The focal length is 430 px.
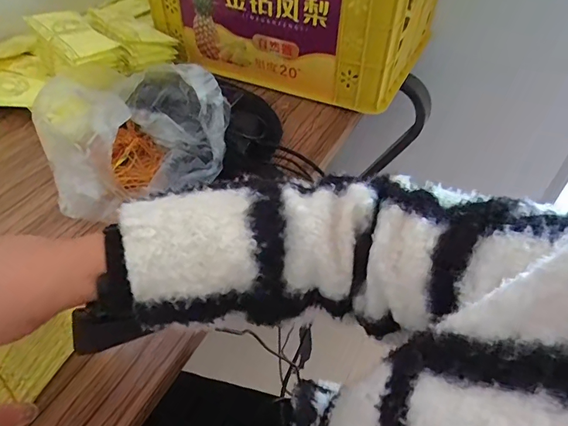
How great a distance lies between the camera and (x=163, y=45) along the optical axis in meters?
0.728

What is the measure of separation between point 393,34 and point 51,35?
1.725ft

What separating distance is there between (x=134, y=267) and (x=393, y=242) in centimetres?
16.9

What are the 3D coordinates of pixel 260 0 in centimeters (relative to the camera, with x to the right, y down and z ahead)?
(-3.5, -31.8, 63.6)

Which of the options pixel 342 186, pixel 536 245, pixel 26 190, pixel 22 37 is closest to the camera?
pixel 536 245

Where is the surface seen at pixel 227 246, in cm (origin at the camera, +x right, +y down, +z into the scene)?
(-3.7, 2.2, 28.2)

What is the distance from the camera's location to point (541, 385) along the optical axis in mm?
174

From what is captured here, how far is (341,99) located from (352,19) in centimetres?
13.0

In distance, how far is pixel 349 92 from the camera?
672mm

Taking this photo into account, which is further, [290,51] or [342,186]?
[290,51]

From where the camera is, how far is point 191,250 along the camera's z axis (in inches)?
10.92

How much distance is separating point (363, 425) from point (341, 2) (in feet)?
1.738

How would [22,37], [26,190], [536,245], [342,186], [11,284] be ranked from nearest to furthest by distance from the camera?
[536,245], [11,284], [342,186], [26,190], [22,37]

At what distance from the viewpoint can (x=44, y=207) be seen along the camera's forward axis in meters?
0.530

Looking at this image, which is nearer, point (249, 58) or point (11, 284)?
point (11, 284)

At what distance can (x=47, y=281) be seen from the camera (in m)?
0.270

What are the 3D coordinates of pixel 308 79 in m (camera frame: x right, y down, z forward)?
(0.041, -0.218, 0.695)

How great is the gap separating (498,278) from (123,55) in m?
0.667

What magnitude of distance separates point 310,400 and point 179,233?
1.043 ft

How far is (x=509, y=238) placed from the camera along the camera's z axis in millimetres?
237

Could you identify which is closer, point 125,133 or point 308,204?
point 308,204

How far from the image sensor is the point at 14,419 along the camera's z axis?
314 millimetres

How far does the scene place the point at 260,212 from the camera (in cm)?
29.7
